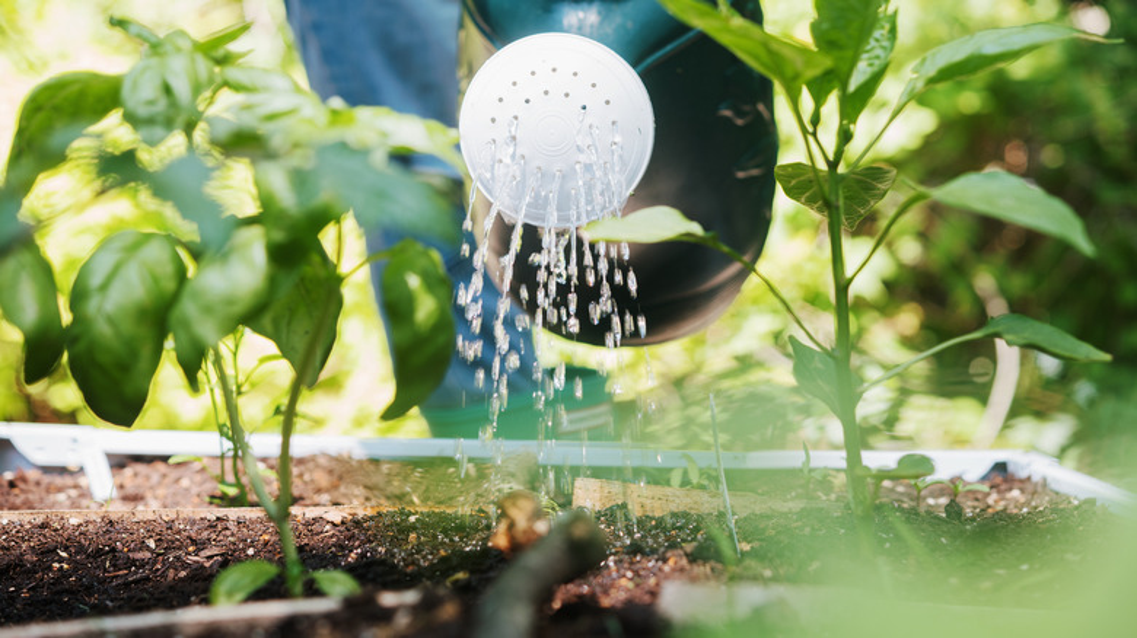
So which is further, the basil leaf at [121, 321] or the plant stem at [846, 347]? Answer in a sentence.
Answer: As for the basil leaf at [121, 321] and the plant stem at [846, 347], the farther away is the plant stem.
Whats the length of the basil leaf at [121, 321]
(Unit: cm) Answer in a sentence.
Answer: The span of the basil leaf at [121, 321] along its longest direction is 7.9 cm.
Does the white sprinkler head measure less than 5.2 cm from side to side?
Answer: no
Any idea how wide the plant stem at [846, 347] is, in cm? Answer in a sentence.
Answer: The plant stem at [846, 347] is approximately 0.9 cm in width.
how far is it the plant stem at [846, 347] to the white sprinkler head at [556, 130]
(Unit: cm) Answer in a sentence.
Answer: The 3D distance between the plant stem at [846, 347] and the white sprinkler head at [556, 130] comes to 22.9 cm.
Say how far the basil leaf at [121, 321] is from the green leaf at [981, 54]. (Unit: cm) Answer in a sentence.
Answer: From the basil leaf at [121, 321] to the green leaf at [981, 54] it is 40.2 cm.
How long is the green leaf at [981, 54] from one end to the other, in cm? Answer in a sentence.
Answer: At full length, the green leaf at [981, 54] measures close to 9.5 cm.
